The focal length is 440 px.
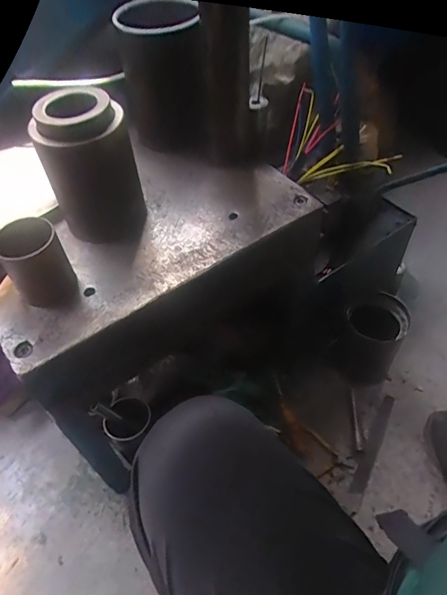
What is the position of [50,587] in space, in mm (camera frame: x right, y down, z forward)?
(-287, 480, 729)

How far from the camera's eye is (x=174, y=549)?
0.364 meters

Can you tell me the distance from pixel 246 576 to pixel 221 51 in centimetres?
59.6

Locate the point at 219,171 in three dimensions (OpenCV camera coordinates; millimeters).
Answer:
(-6, -209, 735)

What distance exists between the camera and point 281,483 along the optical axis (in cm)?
38.9

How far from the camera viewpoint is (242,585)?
0.337 metres

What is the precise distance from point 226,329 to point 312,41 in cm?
52.3

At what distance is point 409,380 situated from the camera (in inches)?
36.65

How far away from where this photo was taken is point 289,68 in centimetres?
83.1

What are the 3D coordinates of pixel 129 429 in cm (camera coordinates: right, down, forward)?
(-17.1, 24.1, 80.6)

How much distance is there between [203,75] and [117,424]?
1.976 feet

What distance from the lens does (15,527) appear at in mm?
794

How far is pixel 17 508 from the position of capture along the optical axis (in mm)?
811

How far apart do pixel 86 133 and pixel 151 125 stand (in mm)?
257

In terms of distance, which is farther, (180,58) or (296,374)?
(296,374)

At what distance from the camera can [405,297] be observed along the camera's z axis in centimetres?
106.4

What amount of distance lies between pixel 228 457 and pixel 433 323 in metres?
0.782

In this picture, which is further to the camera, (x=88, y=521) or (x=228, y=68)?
(x=88, y=521)

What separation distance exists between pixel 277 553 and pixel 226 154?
57.9 centimetres

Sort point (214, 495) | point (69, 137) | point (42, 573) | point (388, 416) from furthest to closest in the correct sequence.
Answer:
point (388, 416)
point (42, 573)
point (69, 137)
point (214, 495)

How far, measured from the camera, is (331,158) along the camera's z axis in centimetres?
77.0

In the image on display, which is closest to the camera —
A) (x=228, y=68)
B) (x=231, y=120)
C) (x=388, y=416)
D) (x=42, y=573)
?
(x=228, y=68)

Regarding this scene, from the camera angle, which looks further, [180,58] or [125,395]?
[125,395]
